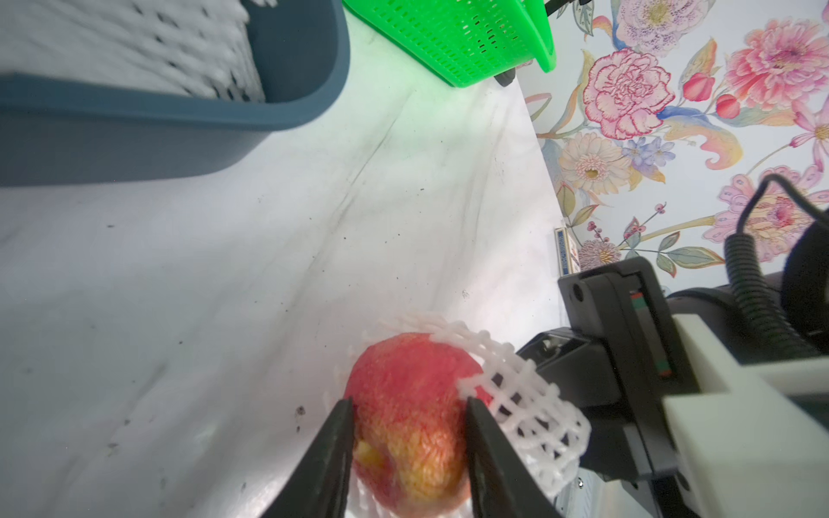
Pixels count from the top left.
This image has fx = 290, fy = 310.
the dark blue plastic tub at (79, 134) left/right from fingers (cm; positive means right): -7.0
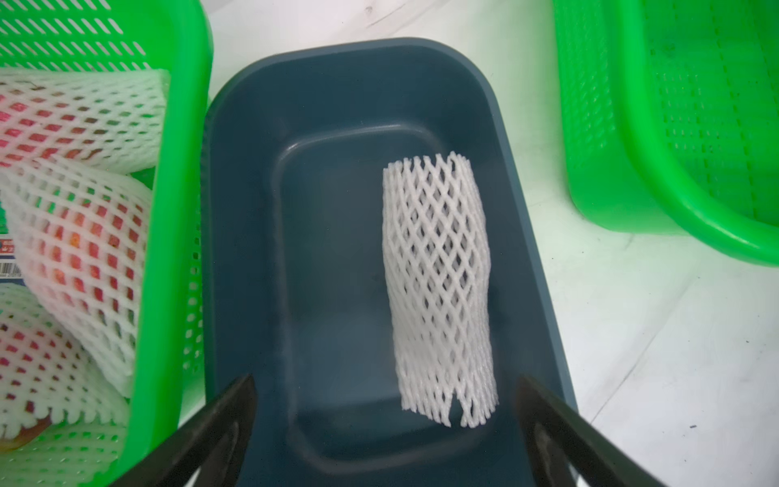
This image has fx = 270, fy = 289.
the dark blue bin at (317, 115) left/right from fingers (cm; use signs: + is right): -4.8
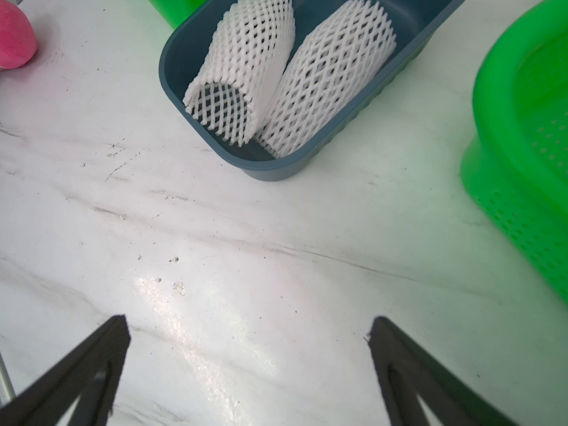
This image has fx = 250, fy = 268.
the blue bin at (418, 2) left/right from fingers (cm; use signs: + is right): +15.9
